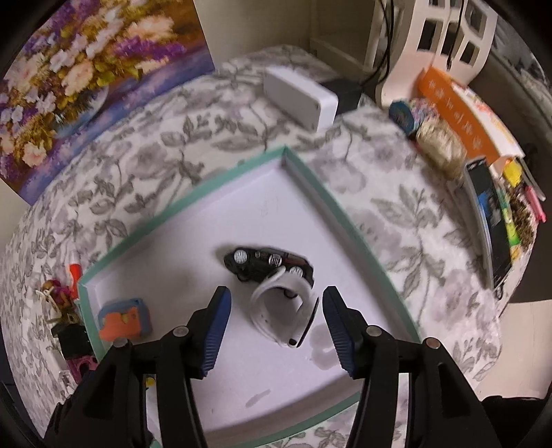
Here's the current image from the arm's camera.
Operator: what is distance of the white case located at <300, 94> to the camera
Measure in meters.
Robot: about 0.204 m
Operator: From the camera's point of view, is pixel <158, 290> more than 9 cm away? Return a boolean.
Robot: true
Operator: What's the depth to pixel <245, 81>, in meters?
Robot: about 0.280 m
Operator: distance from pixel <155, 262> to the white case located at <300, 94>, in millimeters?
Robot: about 247 mm
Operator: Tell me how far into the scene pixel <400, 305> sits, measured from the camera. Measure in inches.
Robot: about 5.8 in
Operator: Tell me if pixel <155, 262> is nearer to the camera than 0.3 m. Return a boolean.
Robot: true
